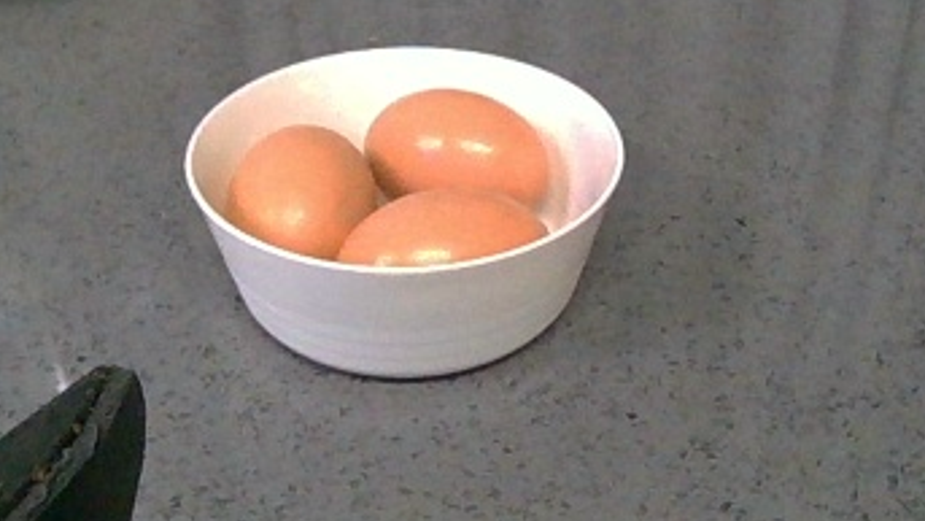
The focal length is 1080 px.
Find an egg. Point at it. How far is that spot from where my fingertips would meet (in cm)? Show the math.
Where the fingertips would meet: at (558, 402), depth ≈ 10.0 cm
Egg: at (432, 136), depth ≈ 31.6 cm
Forward = object depth - fingertip depth = 31.6 - 10.0 = 21.6 cm
Right of the fingertips ≈ -2.0 cm
Down from the fingertips ≈ -3.0 cm
Distance = √(forward² + right² + down²) = √(21.6² + (-2.0)² + (-3.0)²) = 21.9 cm
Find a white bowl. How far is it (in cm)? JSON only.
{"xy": [432, 322], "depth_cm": 25.8}
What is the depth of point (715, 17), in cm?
49.6
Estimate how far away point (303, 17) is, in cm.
49.1
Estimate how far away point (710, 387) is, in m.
0.280
